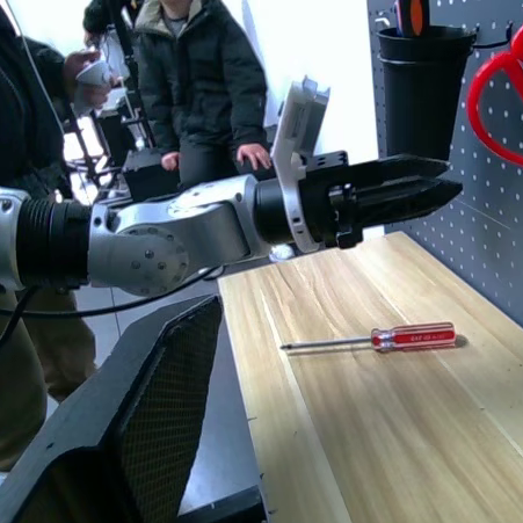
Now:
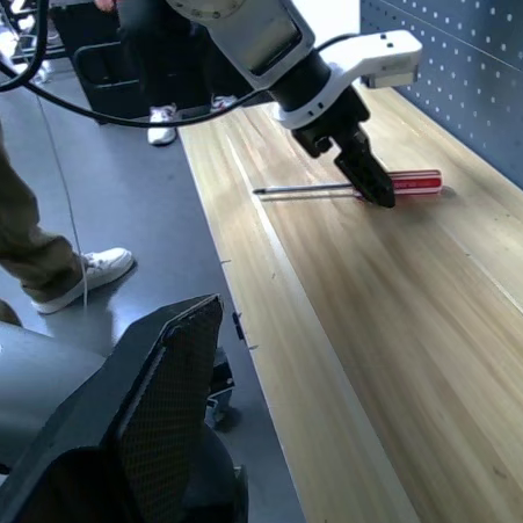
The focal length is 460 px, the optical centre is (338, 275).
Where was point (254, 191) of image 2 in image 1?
[282, 347]
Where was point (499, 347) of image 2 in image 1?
[514, 513]
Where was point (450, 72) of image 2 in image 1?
[459, 229]
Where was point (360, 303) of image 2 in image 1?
[375, 463]
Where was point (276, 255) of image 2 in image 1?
[299, 412]
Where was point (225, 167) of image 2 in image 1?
[257, 321]
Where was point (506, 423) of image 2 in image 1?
out of view
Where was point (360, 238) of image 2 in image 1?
[377, 392]
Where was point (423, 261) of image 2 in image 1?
[438, 416]
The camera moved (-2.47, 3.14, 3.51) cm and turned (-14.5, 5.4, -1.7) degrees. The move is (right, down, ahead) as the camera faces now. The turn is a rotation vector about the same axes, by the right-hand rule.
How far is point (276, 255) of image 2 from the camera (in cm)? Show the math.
Same point in image 1: (299, 412)
Lens distortion: small
Without the rotation = (299, 412) rotated by (14.5, -5.4, 1.7) degrees = (255, 291)
Parallax in y = 291 - 255 = 36 px
Pixels from centre = 291 - 275 = 16 px
Depth = (focal length · move down - pixels from centre · move ahead) / parallax = (460 · 3.14 - 16 · 3.51) / 36 = (1444.4 - 56.16) / 36 = 1388.24 / 36 = 38.6 cm
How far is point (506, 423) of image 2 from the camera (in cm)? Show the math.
Same point in image 1: out of view, so can't triangulate
Depth ≈ 27.0 cm
